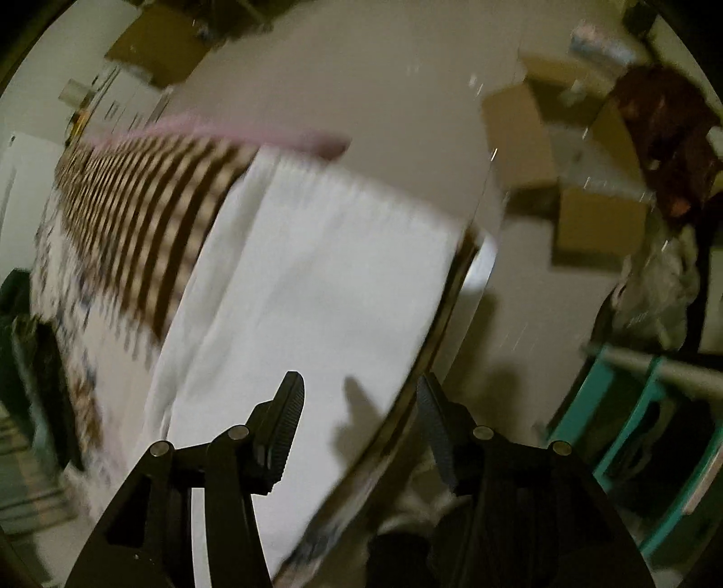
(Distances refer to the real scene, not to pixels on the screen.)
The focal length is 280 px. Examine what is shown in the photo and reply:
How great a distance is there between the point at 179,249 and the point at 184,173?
8.9cm

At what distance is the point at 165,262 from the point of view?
0.243m

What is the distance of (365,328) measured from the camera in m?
0.191

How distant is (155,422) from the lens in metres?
0.255

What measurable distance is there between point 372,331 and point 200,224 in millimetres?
201

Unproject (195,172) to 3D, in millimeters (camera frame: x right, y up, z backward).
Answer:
(-178, 146, -232)

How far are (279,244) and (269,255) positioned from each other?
0.013 metres

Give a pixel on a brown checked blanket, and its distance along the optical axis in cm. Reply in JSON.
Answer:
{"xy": [149, 217], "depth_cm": 24.3}

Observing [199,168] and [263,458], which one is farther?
[199,168]

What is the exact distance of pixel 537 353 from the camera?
46.4 cm

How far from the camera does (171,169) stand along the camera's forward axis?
0.237 m

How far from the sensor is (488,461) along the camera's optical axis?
0.062 metres

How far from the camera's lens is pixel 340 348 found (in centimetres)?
19.4

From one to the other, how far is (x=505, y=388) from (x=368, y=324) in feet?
1.408

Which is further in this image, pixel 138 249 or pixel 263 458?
pixel 138 249

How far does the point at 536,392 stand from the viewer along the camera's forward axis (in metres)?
0.461

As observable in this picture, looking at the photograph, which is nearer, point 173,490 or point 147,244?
point 173,490

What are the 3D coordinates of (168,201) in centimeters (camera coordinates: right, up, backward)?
(-21.7, 12.1, -23.9)

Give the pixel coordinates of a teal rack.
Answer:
(655,430)
